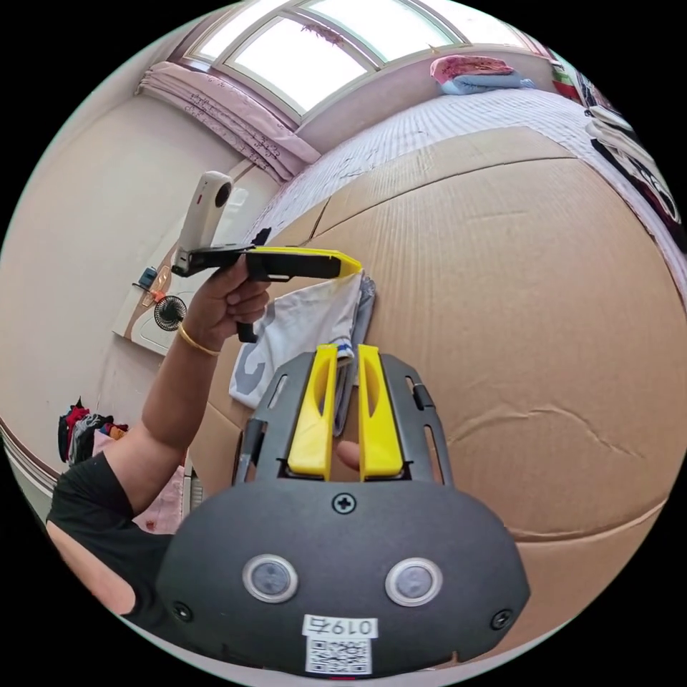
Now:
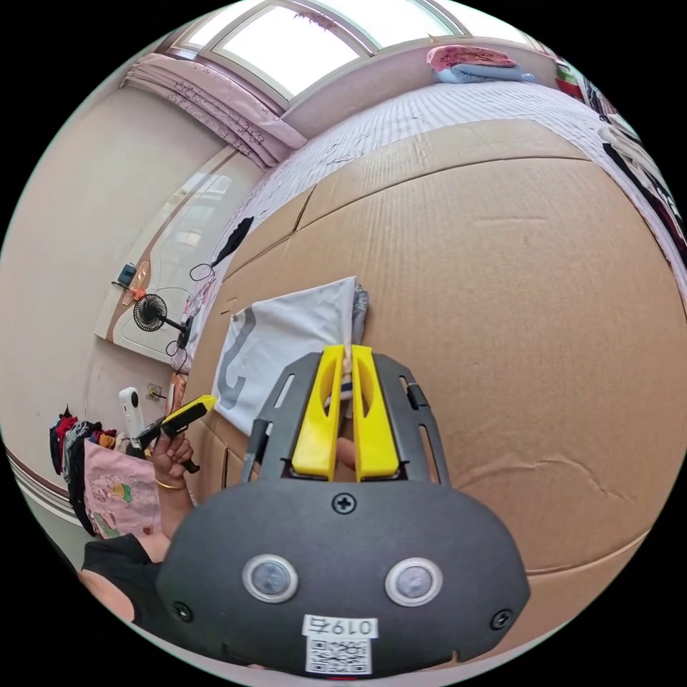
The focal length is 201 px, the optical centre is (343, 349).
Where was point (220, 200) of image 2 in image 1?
[238, 212]
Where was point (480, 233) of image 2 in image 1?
[469, 229]
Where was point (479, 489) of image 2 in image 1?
[476, 439]
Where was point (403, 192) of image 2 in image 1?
[407, 200]
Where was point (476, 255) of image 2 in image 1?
[465, 246]
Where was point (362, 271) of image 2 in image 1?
[371, 265]
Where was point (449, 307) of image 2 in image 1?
[443, 288]
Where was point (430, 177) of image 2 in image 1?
[430, 186]
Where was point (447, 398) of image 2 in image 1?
[442, 359]
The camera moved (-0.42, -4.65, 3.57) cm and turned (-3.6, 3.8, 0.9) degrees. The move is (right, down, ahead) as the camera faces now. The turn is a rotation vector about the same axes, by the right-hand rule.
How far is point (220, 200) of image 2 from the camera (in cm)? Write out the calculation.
Match in image 1: (238, 212)
Lens distortion: too large to triangulate
Depth by eye ≈ 137.4 cm
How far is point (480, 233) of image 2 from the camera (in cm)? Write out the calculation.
Match in image 1: (469, 229)
Lens distortion: too large to triangulate
Depth by eye ≈ 18.5 cm
